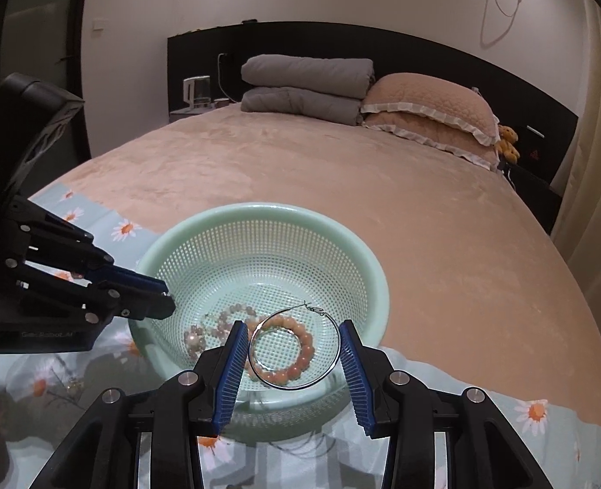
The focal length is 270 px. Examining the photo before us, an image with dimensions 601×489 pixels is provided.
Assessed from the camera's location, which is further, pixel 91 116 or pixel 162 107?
pixel 162 107

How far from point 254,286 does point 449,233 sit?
0.357m

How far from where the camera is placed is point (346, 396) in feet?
0.647

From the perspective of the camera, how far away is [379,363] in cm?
8.1

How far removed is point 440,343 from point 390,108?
1139 mm

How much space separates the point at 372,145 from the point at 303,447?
881mm

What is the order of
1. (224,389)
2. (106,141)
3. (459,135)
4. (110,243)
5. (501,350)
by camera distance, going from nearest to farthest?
1. (224,389)
2. (501,350)
3. (110,243)
4. (459,135)
5. (106,141)

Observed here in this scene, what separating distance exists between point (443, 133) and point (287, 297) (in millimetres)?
1149

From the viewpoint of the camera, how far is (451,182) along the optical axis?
0.663 metres

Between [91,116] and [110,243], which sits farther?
[91,116]

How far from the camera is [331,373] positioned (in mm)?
143

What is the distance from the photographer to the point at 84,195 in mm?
438

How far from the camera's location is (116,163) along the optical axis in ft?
1.968

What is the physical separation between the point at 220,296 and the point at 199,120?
0.979 m

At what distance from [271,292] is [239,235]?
7.1cm

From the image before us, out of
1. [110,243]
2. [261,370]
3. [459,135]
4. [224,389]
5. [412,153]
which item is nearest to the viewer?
[224,389]

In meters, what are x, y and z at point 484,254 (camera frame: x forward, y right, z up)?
(0.391, 0.327, -0.012)

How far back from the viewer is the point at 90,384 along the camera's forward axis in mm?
163

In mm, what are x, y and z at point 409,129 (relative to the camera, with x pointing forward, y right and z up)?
(1080, 507, 537)

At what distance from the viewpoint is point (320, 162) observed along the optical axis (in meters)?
0.626

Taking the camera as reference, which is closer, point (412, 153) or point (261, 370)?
point (261, 370)

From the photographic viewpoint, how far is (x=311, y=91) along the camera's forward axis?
1116 millimetres

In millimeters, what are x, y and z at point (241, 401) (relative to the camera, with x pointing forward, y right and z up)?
(126, -32, -86)
